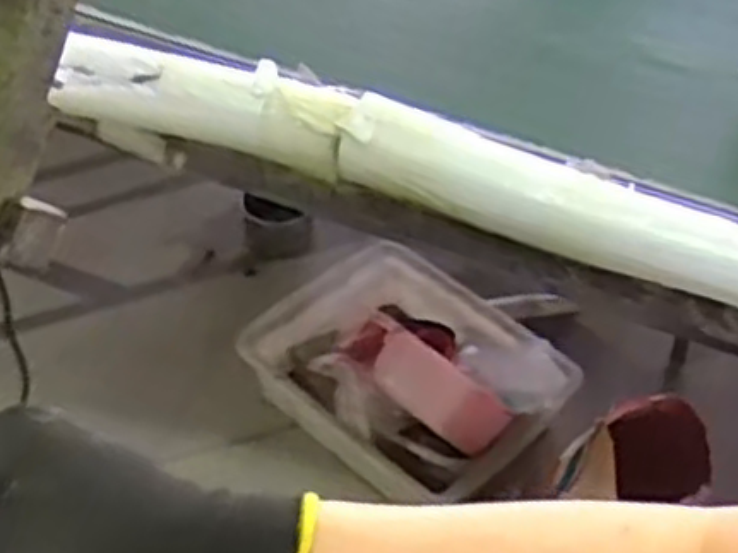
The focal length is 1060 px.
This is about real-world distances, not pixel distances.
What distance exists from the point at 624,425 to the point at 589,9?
598 mm

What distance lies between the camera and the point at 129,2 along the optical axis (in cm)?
117.3

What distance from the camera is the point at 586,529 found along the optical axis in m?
0.372

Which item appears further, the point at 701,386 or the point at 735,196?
the point at 701,386

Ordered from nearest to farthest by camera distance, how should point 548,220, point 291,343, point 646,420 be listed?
point 548,220, point 646,420, point 291,343

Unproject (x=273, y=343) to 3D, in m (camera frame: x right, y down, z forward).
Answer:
(-0.163, 0.116, 1.943)

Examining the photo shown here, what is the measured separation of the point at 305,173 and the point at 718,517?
66.7 centimetres

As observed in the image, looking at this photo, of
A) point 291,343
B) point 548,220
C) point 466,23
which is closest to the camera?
point 548,220

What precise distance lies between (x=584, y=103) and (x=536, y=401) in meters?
0.743

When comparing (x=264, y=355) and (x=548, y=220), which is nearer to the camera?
(x=548, y=220)

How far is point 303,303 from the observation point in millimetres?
1926

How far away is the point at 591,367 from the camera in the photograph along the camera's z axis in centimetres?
190.1

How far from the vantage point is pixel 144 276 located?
7.054ft

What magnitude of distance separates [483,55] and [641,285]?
34.5 cm

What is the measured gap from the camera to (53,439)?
0.395m

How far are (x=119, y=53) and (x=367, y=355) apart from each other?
89.4 cm

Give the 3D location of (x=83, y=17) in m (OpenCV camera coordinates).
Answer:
(-0.278, -0.257, 1.075)

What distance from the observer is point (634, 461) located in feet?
4.777

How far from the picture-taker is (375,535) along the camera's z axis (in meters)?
0.379

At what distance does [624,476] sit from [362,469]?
448 millimetres

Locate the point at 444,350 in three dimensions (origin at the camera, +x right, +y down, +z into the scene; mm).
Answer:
(137, 128, 1867)

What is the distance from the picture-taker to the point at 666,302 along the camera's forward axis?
36.19 inches
